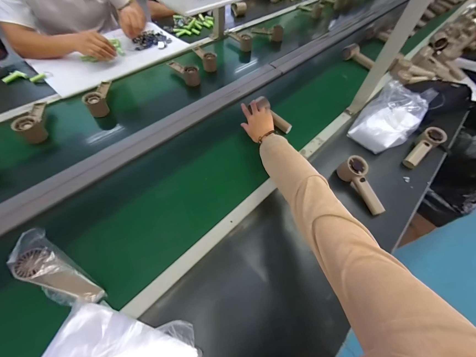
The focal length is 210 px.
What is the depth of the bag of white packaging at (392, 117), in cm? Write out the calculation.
Endpoints: (347, 136), (437, 93)
Real size ≈ 33.4 cm
Apparent size = √((437 − 347)² + (136 − 93)²) = 100 px
Distance from the camera = focal length × real size ÷ apparent size = 210 × 33.4 ÷ 100 = 70.1 cm
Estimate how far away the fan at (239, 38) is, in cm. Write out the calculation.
Endpoints: (227, 35), (250, 35)
Real size ≈ 11.0 cm
Apparent size = 250 − 227 = 23 px
Distance from the camera = focal length × real size ÷ apparent size = 210 × 11.0 ÷ 23 = 100.4 cm
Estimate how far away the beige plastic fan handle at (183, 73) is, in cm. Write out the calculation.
Endpoints: (173, 61), (196, 86)
Real size ≈ 13.4 cm
Apparent size = √((196 − 173)² + (86 − 61)²) = 34 px
Distance from the camera = focal length × real size ÷ apparent size = 210 × 13.4 ÷ 34 = 82.8 cm
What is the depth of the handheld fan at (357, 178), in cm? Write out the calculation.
Endpoints: (342, 162), (385, 211)
Real size ≈ 17.6 cm
Apparent size = √((385 − 342)² + (211 − 162)²) = 65 px
Distance from the camera = focal length × real size ÷ apparent size = 210 × 17.6 ÷ 65 = 56.9 cm
